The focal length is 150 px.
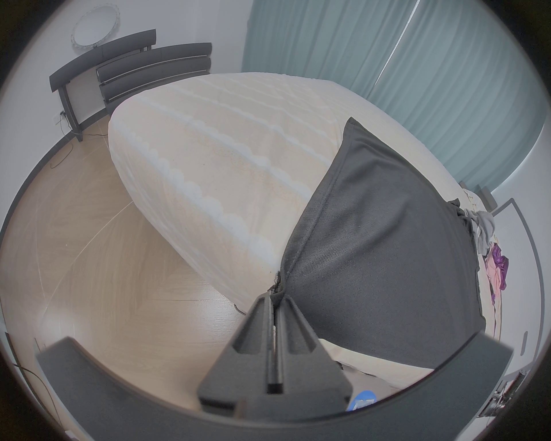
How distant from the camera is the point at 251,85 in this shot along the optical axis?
311 millimetres

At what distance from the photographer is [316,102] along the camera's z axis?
1.097 ft

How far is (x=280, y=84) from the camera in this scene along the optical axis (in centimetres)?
37.3

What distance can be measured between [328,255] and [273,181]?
91 millimetres

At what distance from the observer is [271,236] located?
0.125 m

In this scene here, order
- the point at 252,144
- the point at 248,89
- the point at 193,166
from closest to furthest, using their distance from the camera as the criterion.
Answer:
1. the point at 193,166
2. the point at 252,144
3. the point at 248,89

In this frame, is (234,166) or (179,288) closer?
(234,166)

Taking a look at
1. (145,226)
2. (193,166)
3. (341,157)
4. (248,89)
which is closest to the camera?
(193,166)

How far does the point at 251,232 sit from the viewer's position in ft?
0.409

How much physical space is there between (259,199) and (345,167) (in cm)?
13.5

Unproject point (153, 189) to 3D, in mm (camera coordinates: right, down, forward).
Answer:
(-155, -40, 154)

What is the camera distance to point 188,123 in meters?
0.171

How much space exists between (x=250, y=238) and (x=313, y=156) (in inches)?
5.65

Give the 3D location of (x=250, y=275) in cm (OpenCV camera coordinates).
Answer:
(-2.2, 4.9, 12.6)

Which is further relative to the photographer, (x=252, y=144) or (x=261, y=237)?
(x=252, y=144)

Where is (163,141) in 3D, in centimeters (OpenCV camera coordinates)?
(-14.3, -10.2, 14.9)

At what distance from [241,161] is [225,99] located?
0.196m

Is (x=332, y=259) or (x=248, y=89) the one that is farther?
(x=248, y=89)

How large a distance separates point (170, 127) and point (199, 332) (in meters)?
0.533

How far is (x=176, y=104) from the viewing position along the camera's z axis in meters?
0.193

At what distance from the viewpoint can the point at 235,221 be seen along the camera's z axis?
0.415 ft

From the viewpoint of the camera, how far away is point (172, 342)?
0.327m

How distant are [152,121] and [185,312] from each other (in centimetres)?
50.9
